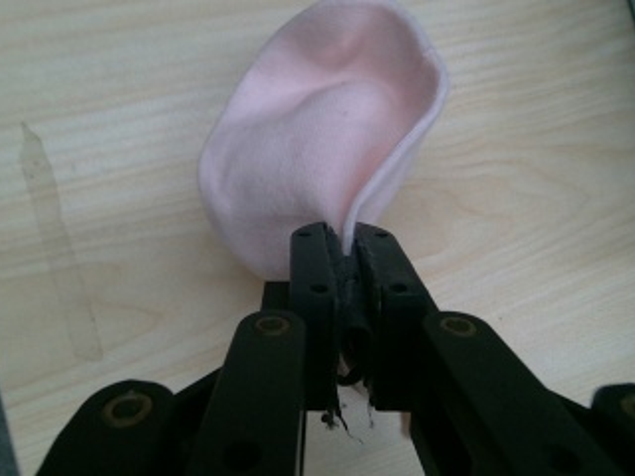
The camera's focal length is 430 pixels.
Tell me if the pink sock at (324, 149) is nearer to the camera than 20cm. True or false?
true

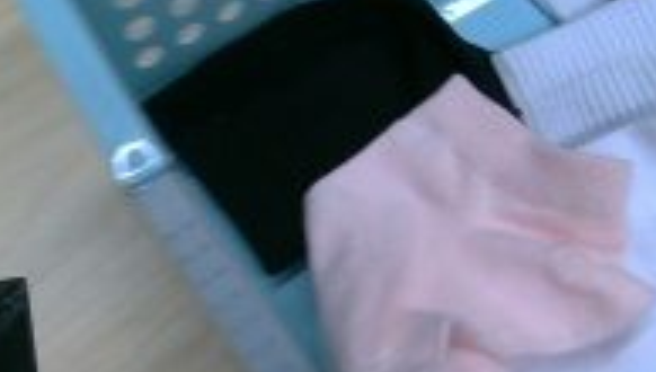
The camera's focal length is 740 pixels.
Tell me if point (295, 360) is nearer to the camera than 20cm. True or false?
true

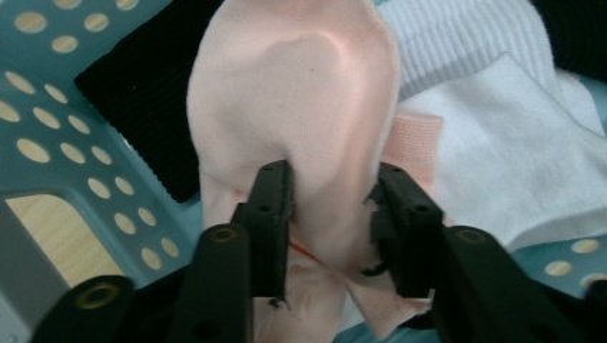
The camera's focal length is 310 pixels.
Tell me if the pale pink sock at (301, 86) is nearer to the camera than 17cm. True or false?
true

